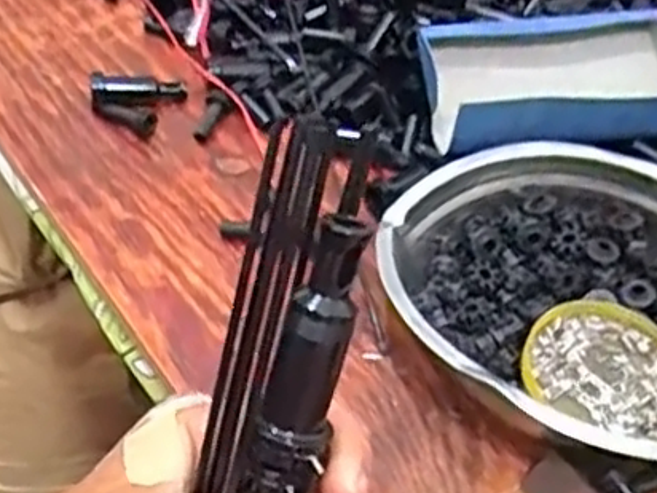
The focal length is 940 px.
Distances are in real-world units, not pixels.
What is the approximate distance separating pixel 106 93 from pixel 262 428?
44.0 centimetres

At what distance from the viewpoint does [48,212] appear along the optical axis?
22.96 inches

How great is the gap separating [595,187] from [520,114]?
62 mm

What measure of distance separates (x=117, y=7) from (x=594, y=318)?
0.440 m

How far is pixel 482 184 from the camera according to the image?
22.27 inches

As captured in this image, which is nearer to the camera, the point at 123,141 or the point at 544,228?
the point at 544,228

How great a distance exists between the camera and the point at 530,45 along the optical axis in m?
0.638

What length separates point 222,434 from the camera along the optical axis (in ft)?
0.819

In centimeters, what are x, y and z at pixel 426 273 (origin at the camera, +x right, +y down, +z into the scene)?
(5.6, 1.5, 54.2)

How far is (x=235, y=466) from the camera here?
25.0cm

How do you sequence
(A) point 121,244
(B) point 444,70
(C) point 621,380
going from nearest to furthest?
1. (C) point 621,380
2. (A) point 121,244
3. (B) point 444,70

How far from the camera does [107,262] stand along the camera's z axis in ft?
1.823

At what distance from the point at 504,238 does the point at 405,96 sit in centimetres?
14.2

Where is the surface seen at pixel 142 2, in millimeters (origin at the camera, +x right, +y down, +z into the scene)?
(-145, -191, 725)

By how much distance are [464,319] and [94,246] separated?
0.227 m

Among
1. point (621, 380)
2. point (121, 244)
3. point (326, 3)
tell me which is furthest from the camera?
point (326, 3)

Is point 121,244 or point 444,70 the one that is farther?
point 444,70

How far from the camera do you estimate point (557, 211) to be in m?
0.565

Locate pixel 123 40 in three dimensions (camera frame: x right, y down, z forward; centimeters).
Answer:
(-15.7, -15.8, 71.0)

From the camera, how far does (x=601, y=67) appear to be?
0.647 meters

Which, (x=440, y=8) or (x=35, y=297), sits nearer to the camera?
(x=440, y=8)

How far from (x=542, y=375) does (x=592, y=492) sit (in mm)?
61

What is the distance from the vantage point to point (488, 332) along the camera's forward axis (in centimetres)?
52.2
